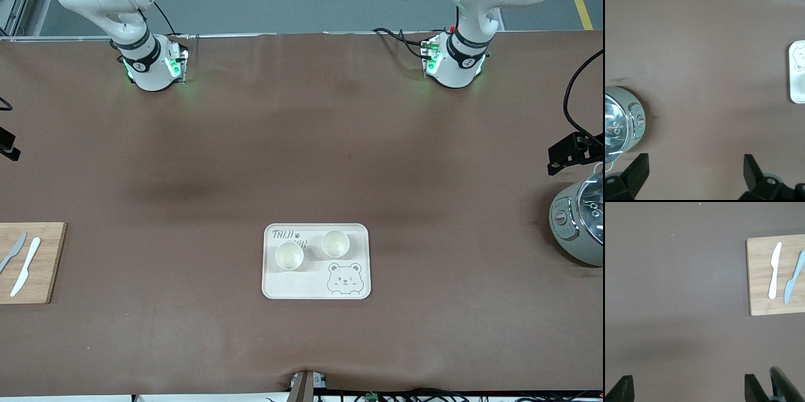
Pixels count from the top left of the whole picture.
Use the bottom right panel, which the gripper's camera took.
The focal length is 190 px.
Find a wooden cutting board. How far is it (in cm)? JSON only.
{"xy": [758, 300], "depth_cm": 59.0}
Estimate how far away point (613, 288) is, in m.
0.596
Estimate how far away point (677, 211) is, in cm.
57.7
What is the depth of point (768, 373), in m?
0.617
